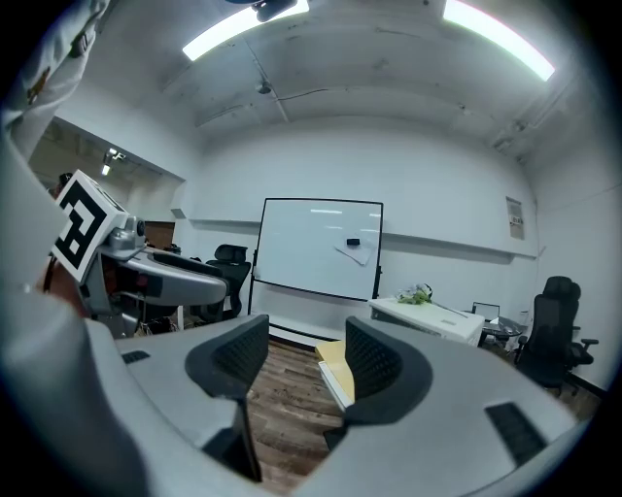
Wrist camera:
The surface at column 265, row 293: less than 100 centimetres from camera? no
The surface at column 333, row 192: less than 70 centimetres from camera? no
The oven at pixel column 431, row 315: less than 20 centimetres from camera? no
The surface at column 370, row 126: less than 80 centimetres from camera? no
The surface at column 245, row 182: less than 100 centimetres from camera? no
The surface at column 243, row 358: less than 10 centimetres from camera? yes
